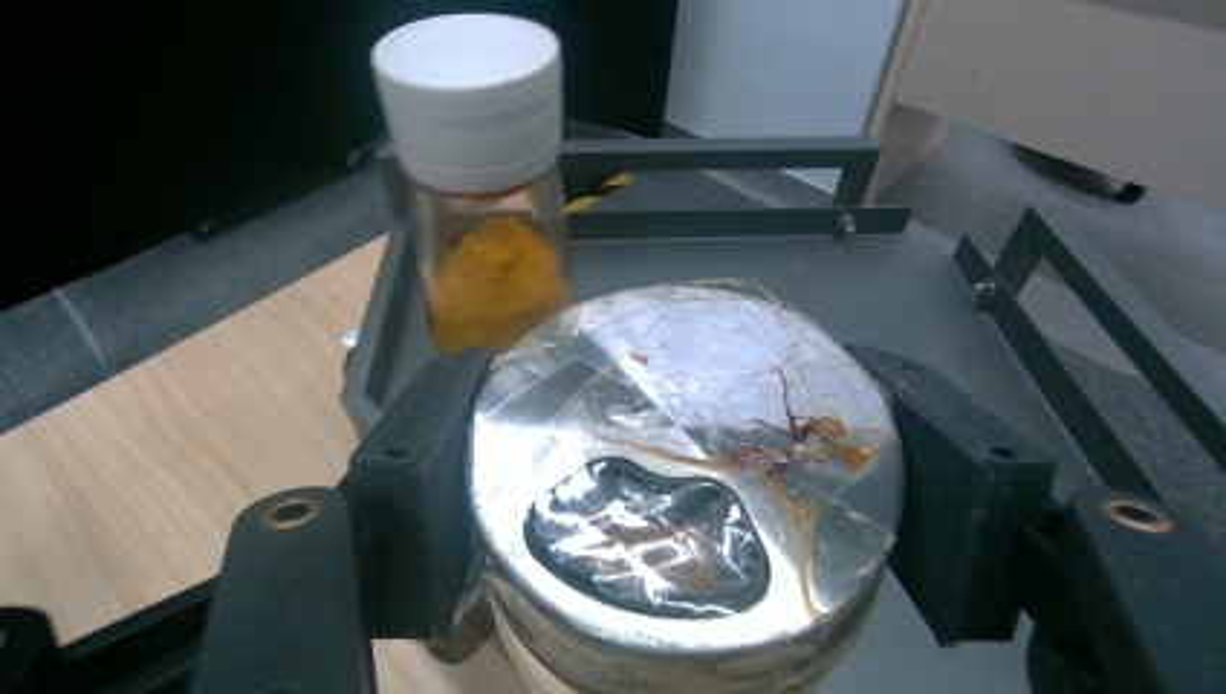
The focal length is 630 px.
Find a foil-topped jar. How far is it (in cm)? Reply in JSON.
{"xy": [686, 464], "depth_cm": 7.2}
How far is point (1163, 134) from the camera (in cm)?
112.3
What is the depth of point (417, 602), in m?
0.071
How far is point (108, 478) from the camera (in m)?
0.388
